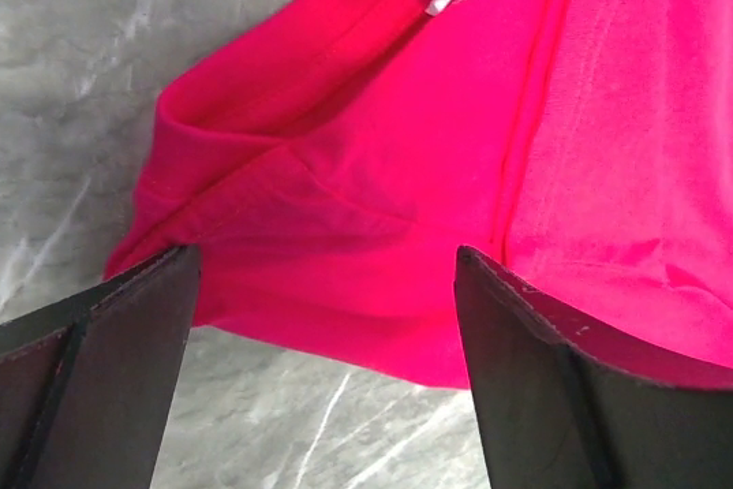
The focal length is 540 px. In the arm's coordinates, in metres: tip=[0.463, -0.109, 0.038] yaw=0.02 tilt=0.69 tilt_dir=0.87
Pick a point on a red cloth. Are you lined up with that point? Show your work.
Red cloth: at (358, 140)
Going straight down, the gripper lands at: (301, 232)
Error right in the picture ≈ 0.019 m
Error up in the picture ≈ 0.028 m
Picture right, in the arm's axes = (cos(yaw), sin(yaw)) = (cos(0.02), sin(0.02)) = (1.000, 0.020)
Picture up, in the arm's axes = (-sin(yaw), cos(yaw)) = (-0.020, 1.000)
Move = error right × picture right + error up × picture up = 0.019 × (1.000, 0.020) + 0.028 × (-0.020, 1.000) = (0.018, 0.028) m
Goal = tip + move = (0.463, -0.109) + (0.018, 0.028) = (0.481, -0.081) m
Distance to move = √(0.018² + 0.028²) = 0.033 m
Lined up (within 0.02 m)? 0.033 ≥ 0.02, so no
